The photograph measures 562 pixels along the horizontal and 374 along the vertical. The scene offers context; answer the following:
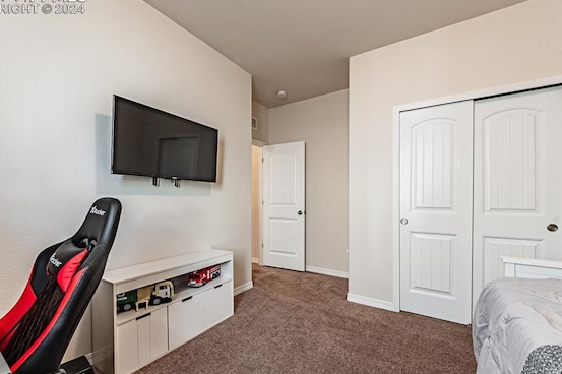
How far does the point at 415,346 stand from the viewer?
196cm

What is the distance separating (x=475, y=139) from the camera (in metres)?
2.34

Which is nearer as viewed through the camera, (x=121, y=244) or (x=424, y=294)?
(x=121, y=244)

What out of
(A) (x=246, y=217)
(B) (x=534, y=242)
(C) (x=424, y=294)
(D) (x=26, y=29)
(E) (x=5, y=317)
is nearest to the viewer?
(E) (x=5, y=317)

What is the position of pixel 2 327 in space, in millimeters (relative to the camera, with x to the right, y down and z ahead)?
(-1150, 584, 1083)

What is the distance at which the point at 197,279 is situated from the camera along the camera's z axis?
2264 millimetres

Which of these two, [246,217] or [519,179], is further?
[246,217]

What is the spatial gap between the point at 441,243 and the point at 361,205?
84 centimetres

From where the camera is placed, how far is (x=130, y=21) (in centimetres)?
211

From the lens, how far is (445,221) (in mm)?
2431

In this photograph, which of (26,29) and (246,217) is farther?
(246,217)

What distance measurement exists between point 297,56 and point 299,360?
2922mm

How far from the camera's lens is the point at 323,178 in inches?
160

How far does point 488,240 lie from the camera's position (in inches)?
88.7

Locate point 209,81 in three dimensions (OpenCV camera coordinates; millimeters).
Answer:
(-750, -1107, 2818)

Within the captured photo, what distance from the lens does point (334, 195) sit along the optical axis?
12.9ft

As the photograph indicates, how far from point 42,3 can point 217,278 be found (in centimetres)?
231

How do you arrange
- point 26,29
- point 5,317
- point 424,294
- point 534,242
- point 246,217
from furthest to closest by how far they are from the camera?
point 246,217, point 424,294, point 534,242, point 26,29, point 5,317

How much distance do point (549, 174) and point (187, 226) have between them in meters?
3.09

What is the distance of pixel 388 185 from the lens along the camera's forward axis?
2.70 metres

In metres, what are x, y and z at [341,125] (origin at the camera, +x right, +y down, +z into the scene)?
(0.91, -0.91, 3.90)

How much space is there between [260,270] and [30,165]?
3175mm

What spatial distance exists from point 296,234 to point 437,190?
7.25 ft
